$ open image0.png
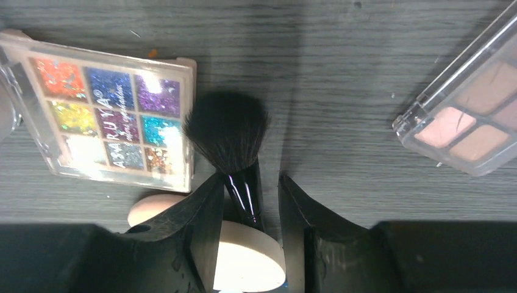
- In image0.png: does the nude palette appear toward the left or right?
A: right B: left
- B
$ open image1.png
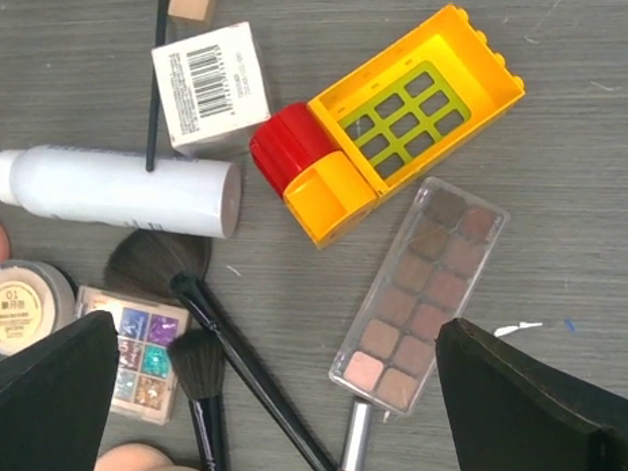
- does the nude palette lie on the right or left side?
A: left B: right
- B
